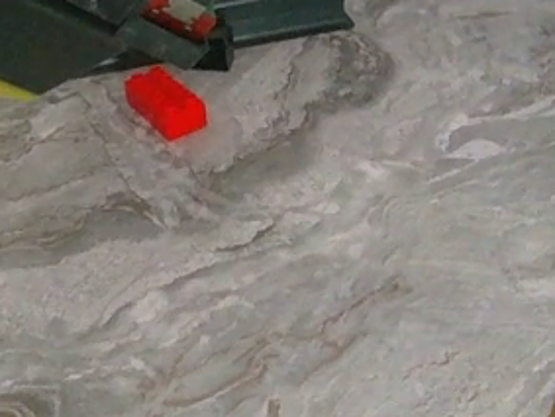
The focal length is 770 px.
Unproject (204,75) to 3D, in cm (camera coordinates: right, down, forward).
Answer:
(-5.6, -10.3, 58.8)

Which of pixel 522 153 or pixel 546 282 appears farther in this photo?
pixel 522 153

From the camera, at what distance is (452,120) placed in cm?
53.4

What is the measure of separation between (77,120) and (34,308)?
0.180 m

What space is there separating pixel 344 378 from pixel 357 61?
0.958 ft

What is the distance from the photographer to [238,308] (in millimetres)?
410

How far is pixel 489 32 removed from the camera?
2.048 ft

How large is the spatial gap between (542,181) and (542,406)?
0.162 metres

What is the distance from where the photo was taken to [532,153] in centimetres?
50.6

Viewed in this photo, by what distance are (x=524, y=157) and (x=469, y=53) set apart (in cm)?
12.8

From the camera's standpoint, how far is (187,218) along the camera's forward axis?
0.464m

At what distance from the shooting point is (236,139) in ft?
1.718

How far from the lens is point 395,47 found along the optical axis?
24.02 inches

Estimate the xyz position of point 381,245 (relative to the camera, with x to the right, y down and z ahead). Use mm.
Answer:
(56, 20, 444)

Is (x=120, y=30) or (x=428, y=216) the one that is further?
(x=428, y=216)

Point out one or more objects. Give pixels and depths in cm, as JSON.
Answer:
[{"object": "table", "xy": [395, 304], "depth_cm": 41.3}]

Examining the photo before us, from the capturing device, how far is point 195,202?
18.64 inches
